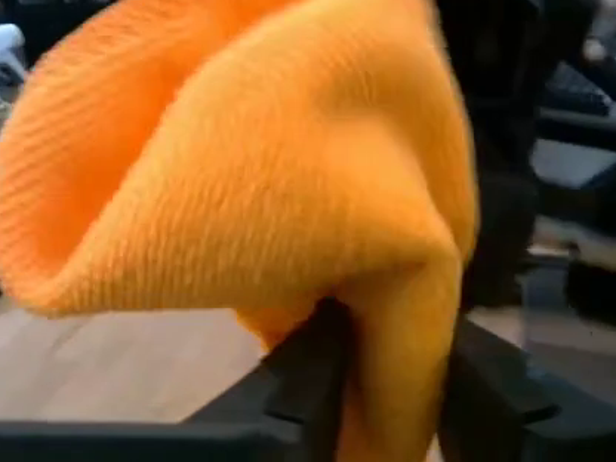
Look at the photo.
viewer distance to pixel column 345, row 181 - 0.080 metres
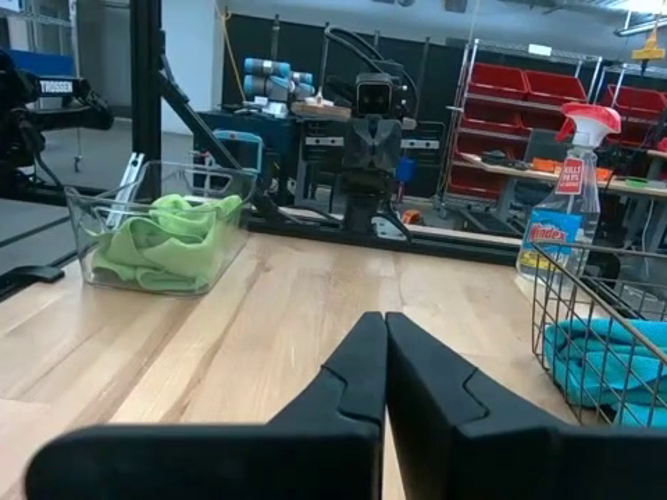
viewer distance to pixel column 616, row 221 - 3.633 metres
